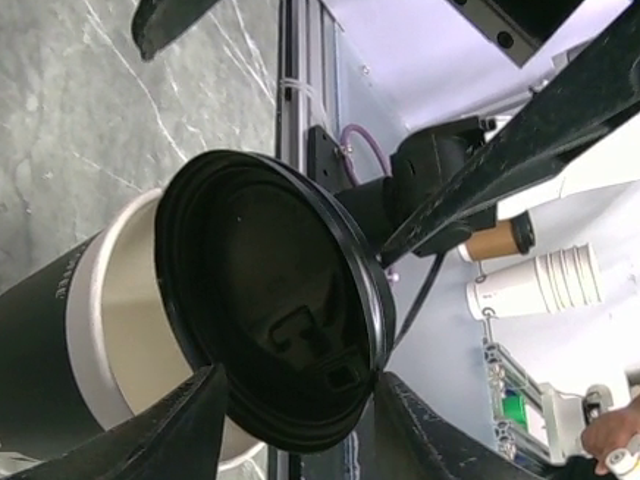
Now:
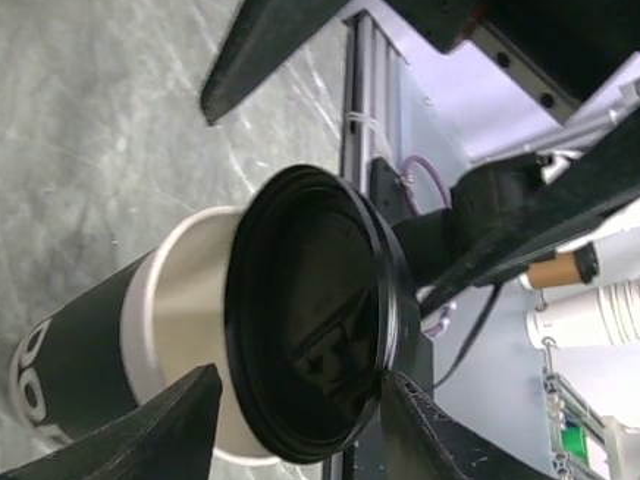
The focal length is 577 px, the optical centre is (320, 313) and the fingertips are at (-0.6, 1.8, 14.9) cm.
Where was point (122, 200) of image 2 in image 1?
[36, 164]
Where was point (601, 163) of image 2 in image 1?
[574, 88]
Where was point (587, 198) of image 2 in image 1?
[561, 127]
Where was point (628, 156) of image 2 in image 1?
[604, 79]
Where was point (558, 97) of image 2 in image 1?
[517, 36]
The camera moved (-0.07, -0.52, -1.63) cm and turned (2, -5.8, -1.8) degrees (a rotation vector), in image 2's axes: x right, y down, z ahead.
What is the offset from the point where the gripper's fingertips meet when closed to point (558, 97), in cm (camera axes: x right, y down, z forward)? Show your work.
Same point in image 1: (517, 36)
Lens distortion: small
Corrected for the turn = (517, 36) rotated by (-2, 5.8, 1.8) degrees = (590, 57)
Disparity in y = 57 - 97 = -40 px
Pixels from centre = 57 - 313 = -256 px
Depth = (focal length · move down - pixels from centre · move ahead) / disparity = (577 · (-0.52) - (-256) · (-1.63)) / (-40) = (-300.04 - 417.28) / (-40) = -717.32 / (-40) = 17.9 cm
Right of the camera ≈ 7.5 cm
Down from the camera ≈ -6.8 cm
From the fingertips = (right, down, depth) - fingertips = (7.5, -6.8, 17.9) - (-0.6, 1.8, 14.9) = (8.1, -8.6, 3.0) cm
Between the fingers? no
